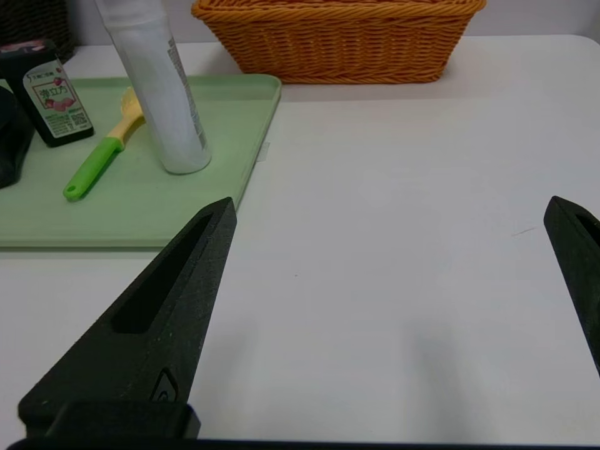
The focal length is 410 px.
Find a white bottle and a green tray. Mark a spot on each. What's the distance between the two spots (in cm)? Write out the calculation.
White bottle: at (185, 154), depth ~ 31.5 cm
Green tray: at (140, 204), depth ~ 30.1 cm
Offset in the image plane ~ 4.8 cm
Depth offset = 31.5 - 30.1 = 1.4 cm
Straight-line distance = sqrt(offset in the image plane**2 + depth offset**2) = sqrt(4.8**2 + 1.4**2) = 5.0 cm
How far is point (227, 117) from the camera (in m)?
0.40
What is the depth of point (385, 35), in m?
0.40
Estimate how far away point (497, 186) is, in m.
0.31
